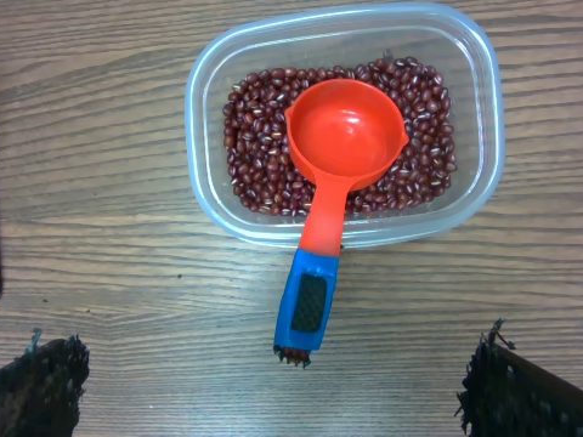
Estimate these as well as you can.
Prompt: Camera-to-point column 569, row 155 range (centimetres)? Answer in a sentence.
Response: Point column 569, row 155 appears at a camera distance of 26 centimeters.

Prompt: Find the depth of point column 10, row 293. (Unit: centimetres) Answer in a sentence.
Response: The photo places point column 10, row 293 at a depth of 30 centimeters.

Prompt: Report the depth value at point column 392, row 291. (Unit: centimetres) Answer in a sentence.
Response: The distance between the lens and point column 392, row 291 is 27 centimeters.

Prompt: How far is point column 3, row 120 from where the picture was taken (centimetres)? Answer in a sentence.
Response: The camera sees point column 3, row 120 at a depth of 29 centimeters.

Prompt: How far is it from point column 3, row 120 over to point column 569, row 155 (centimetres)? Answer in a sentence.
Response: A string stretched from point column 3, row 120 to point column 569, row 155 would measure 40 centimeters.

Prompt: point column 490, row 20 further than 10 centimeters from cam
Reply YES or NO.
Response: YES

